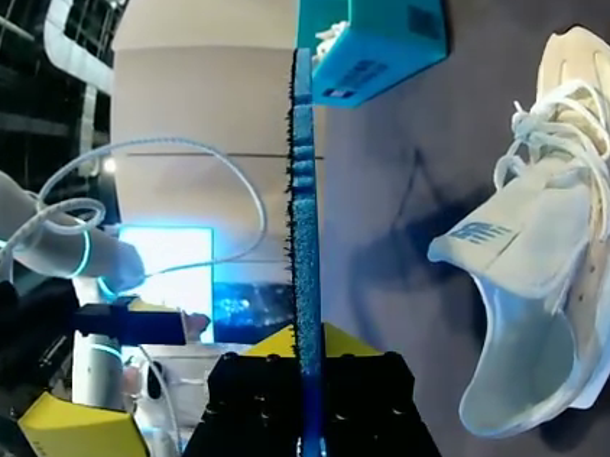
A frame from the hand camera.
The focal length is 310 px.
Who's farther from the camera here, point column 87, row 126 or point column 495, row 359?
point column 87, row 126
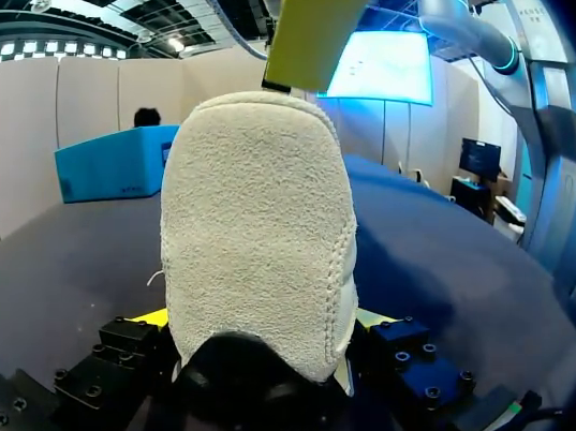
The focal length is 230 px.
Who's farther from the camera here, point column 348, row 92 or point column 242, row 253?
point column 348, row 92
